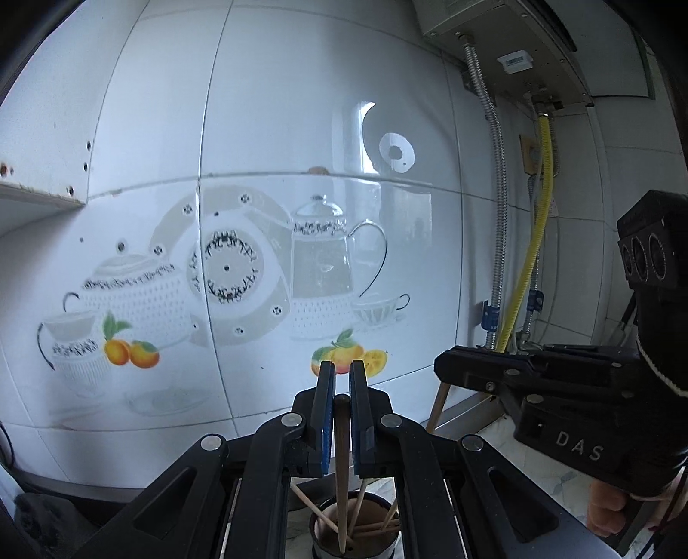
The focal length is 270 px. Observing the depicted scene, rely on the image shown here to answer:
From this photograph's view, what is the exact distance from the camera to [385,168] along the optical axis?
0.276 m

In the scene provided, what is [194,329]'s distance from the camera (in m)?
0.223

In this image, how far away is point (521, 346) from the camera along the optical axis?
0.436m

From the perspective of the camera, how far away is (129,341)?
0.193 meters

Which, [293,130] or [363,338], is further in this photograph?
[363,338]

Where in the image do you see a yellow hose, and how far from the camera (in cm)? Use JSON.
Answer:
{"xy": [535, 242], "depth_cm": 33.3}

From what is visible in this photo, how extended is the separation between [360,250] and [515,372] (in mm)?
212

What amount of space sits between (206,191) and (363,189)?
0.534ft

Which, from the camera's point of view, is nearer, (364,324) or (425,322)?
(364,324)

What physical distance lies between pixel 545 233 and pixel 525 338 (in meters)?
0.265

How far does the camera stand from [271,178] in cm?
22.7

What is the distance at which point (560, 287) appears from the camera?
0.464 m

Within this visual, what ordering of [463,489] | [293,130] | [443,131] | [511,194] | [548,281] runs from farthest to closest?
[548,281]
[511,194]
[443,131]
[293,130]
[463,489]

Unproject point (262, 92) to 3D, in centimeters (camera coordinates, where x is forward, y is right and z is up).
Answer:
(19.8, -8.3, 21.0)

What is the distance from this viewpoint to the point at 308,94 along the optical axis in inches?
8.59

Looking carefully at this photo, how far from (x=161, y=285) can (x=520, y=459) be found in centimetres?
63.2

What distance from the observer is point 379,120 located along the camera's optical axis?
0.852ft

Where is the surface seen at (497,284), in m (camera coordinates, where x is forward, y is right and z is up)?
(0.351, 0.229, 0.021)
